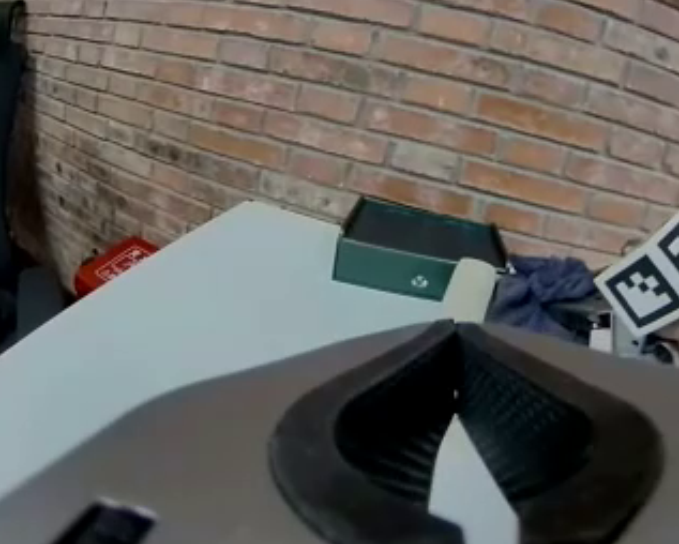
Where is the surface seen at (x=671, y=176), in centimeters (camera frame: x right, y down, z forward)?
(57.3, -12.7, 35.7)

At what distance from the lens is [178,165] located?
2.361ft

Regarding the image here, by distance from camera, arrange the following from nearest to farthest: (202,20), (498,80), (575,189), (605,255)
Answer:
1. (498,80)
2. (575,189)
3. (605,255)
4. (202,20)

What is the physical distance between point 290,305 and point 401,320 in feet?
0.471

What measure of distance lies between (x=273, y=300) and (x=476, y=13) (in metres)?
0.518

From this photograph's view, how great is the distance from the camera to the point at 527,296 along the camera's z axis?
0.347m

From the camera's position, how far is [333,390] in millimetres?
81

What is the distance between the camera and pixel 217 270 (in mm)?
485

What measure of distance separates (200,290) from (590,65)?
66.2cm

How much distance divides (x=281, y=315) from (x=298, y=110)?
1.165 feet

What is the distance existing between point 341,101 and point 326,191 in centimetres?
17.0

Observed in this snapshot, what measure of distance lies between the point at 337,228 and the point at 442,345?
0.537 m

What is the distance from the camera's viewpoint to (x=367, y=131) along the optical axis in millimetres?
523

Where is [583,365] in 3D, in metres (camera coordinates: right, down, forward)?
(0.061, 0.030, 0.073)

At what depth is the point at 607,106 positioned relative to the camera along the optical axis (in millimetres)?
346

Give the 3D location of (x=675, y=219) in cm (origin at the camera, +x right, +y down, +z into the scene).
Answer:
(25.6, -2.0, 16.4)

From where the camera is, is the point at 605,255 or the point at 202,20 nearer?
the point at 605,255

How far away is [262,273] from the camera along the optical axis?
1.624 ft

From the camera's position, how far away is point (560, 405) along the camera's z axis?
63mm

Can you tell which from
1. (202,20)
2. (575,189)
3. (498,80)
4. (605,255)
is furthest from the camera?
(202,20)

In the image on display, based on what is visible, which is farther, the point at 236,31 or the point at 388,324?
the point at 236,31

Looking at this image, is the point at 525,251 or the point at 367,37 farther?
the point at 525,251

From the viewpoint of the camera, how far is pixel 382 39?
0.433m
